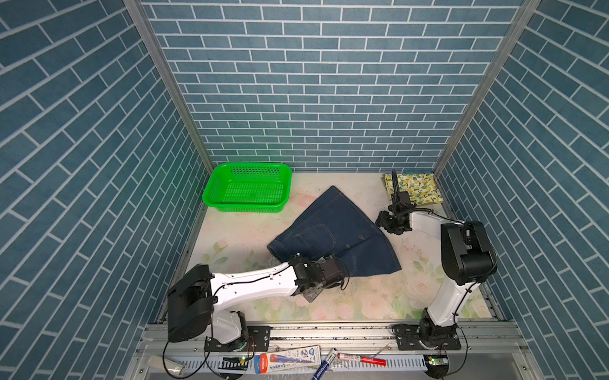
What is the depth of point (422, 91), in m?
0.942
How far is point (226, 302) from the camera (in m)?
0.432
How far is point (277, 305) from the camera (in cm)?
82.2
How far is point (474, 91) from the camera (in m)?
0.940
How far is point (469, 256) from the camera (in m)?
0.517
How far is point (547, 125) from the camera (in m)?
0.672
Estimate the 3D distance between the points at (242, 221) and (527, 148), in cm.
109.0
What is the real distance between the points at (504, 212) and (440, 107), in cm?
49.0
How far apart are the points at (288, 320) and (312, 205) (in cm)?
48.8
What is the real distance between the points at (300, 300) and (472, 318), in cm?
60.0
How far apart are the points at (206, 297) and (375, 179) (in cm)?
97.5
